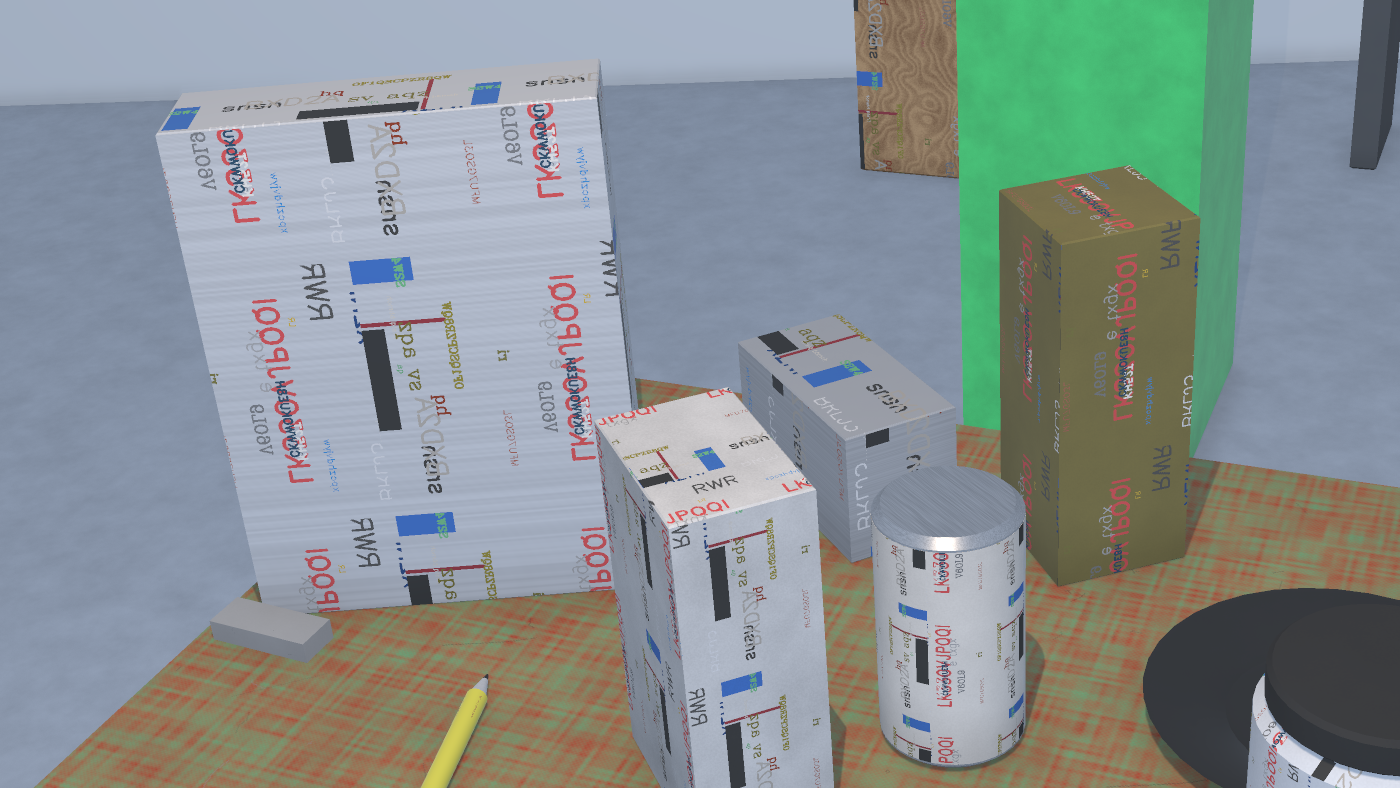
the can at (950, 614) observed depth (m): 0.815
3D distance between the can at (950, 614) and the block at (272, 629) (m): 0.362
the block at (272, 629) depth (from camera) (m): 0.978
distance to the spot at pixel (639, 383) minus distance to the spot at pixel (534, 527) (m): 0.218
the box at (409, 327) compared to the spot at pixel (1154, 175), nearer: box at (409, 327)
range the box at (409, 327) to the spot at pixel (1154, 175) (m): 1.415
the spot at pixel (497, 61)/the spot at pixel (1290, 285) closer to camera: spot at pixel (1290, 285)
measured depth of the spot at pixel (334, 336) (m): 0.931
